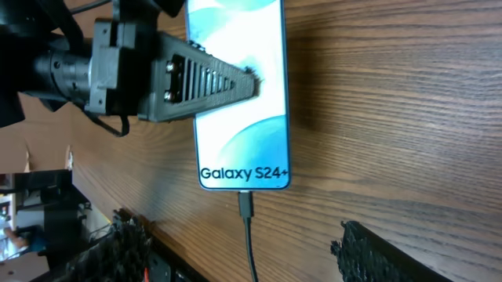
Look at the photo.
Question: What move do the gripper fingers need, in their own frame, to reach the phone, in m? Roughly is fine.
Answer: left: 0.01, then up: 0.07, then forward: 0.13

